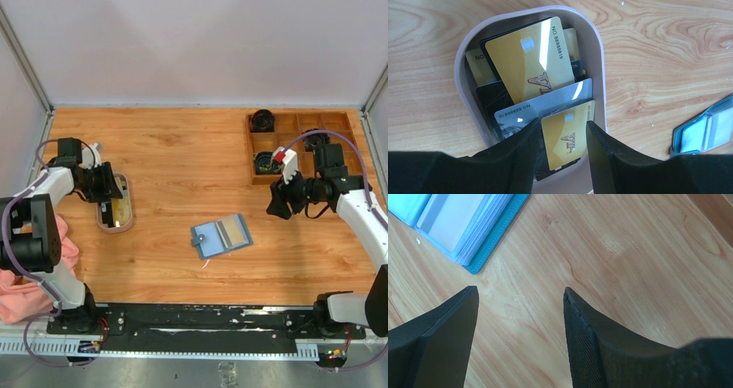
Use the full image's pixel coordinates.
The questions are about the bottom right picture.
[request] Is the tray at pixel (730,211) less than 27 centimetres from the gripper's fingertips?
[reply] yes
